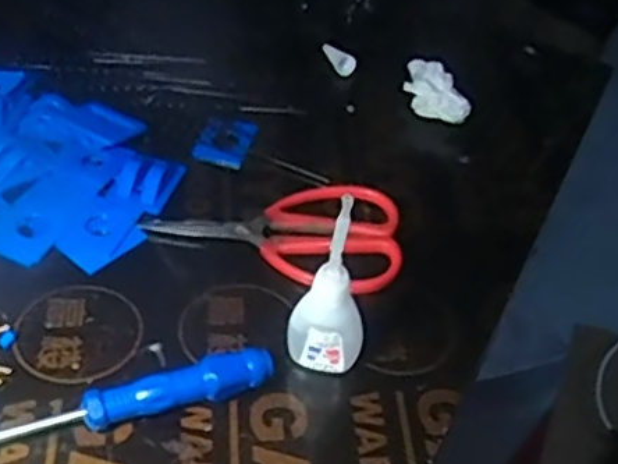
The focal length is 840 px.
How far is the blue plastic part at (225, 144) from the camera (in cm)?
52.9
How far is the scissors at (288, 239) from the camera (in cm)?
48.3
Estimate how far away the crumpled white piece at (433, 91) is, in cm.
56.2
